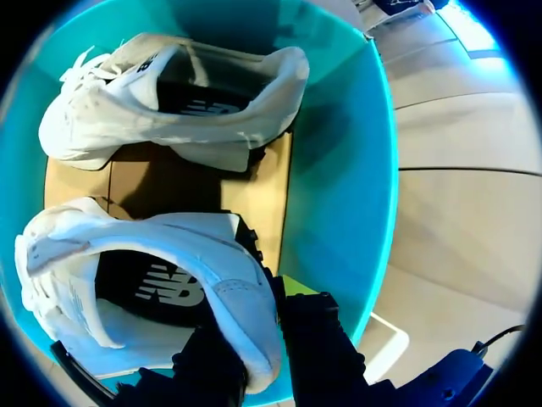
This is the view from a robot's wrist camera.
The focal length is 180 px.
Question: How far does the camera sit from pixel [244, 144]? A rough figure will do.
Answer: That's 5 inches.

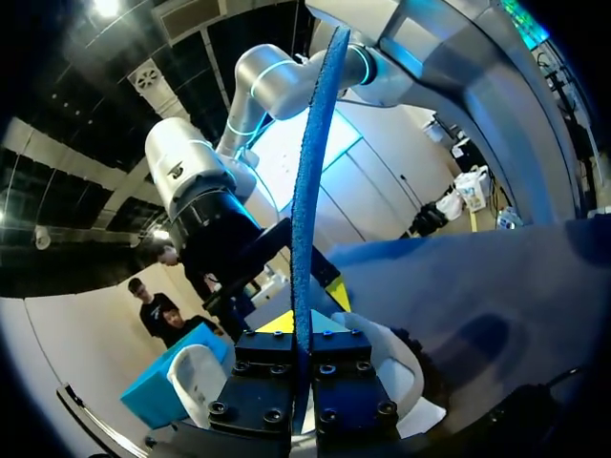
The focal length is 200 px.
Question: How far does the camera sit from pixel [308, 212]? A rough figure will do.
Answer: That's 3 inches.

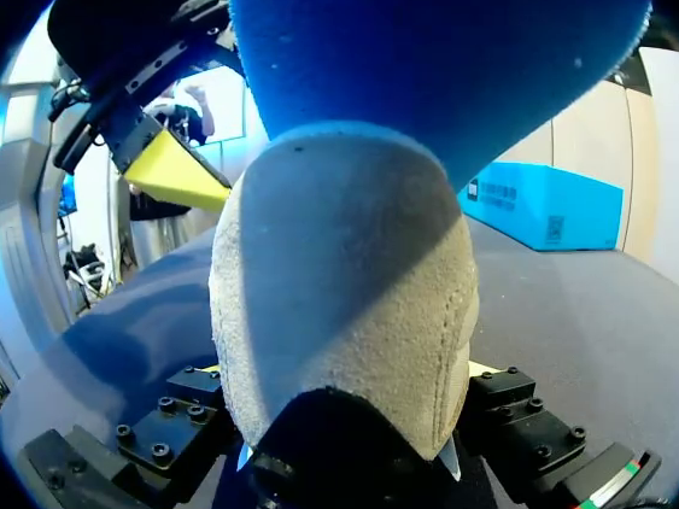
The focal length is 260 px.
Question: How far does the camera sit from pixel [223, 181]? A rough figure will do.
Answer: That's 3 inches.

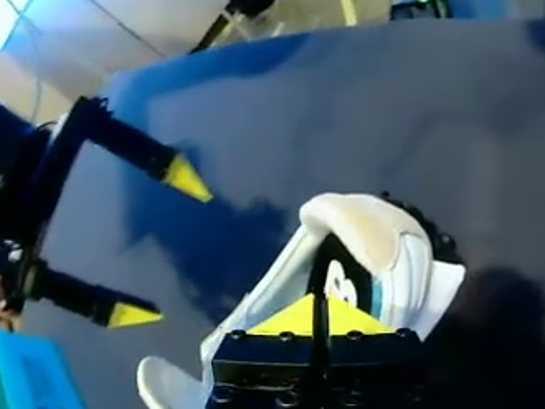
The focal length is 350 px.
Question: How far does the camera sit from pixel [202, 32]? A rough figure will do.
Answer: That's 84 inches.

